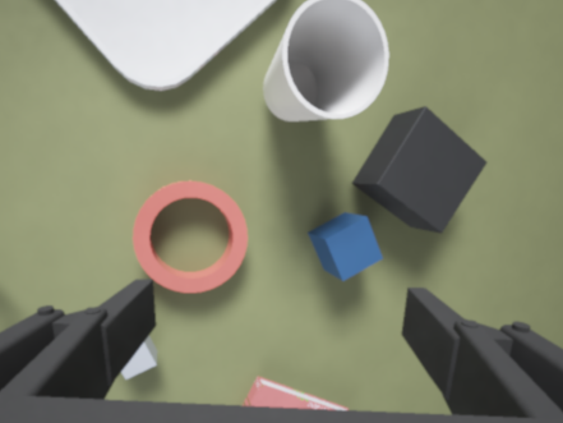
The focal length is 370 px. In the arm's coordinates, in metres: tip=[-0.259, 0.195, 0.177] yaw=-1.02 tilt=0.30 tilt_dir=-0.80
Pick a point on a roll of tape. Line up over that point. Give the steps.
Roll of tape: pixel (190, 277)
Spot straight below the gripper: (214, 232)
Error right in the image ≈ -0.025 m
Error up in the image ≈ -0.040 m
Image right, in the arm's axes = (cos(yaw), sin(yaw)) = (cos(-1.02), sin(-1.02)) = (0.523, -0.852)
Image up, in the arm's axes = (-sin(yaw), cos(yaw)) = (0.852, 0.523)
Move = error right × image right + error up × image up = -0.025 × (0.523, -0.852) + (-0.040) × (0.852, 0.523) = (-0.047, 0.000) m
Goal = tip + move = (-0.259, 0.195) + (-0.047, 0.000) = (-0.306, 0.195) m
Length of the move = √((-0.047)² + 0.000²) = 0.047 m
Lined up before moving (within 0.02 m)? 0.047 ≥ 0.02, so no
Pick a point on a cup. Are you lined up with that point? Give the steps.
Cup: pixel (327, 60)
Spot straight below the gripper: (214, 232)
Error right in the image ≈ 0.097 m
Error up in the image ≈ 0.156 m
Image right, in the arm's axes = (cos(yaw), sin(yaw)) = (cos(-1.02), sin(-1.02)) = (0.523, -0.852)
Image up, in the arm's axes = (-sin(yaw), cos(yaw)) = (0.852, 0.523)
Move = error right × image right + error up × image up = 0.097 × (0.523, -0.852) + 0.156 × (0.852, 0.523) = (0.184, -0.001) m
Goal = tip + move = (-0.259, 0.195) + (0.184, -0.001) = (-0.075, 0.194) m
Length of the move = √(0.184² + (-0.001)²) = 0.184 m
Lined up (within 0.02 m)? 0.184 ≥ 0.02, so no
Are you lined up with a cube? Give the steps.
Cube: pixel (345, 246)
Spot straight below the gripper: (214, 232)
Error right in the image ≈ 0.120 m
Error up in the image ≈ -0.008 m
Image right, in the arm's axes = (cos(yaw), sin(yaw)) = (cos(-1.02), sin(-1.02)) = (0.523, -0.852)
Image up, in the arm's axes = (-sin(yaw), cos(yaw)) = (0.852, 0.523)
Move = error right × image right + error up × image up = 0.120 × (0.523, -0.852) + (-0.008) × (0.852, 0.523) = (0.056, -0.106) m
Goal = tip + move = (-0.259, 0.195) + (0.056, -0.106) = (-0.203, 0.089) m
Length of the move = √(0.056² + (-0.106)²) = 0.120 m
Lined up (within 0.02 m)? 0.120 ≥ 0.02, so no
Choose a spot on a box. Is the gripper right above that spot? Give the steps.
Box: pixel (420, 170)
Spot straight below the gripper: (214, 232)
Error right in the image ≈ 0.191 m
Error up in the image ≈ 0.065 m
Image right, in the arm's axes = (cos(yaw), sin(yaw)) = (cos(-1.02), sin(-1.02)) = (0.523, -0.852)
Image up, in the arm's axes = (-sin(yaw), cos(yaw)) = (0.852, 0.523)
Move = error right × image right + error up × image up = 0.191 × (0.523, -0.852) + 0.065 × (0.852, 0.523) = (0.155, -0.129) m
Goal = tip + move = (-0.259, 0.195) + (0.155, -0.129) = (-0.104, 0.066) m
Length of the move = √(0.155² + (-0.129)²) = 0.202 m
Lined up (within 0.02 m)? 0.202 ≥ 0.02, so no
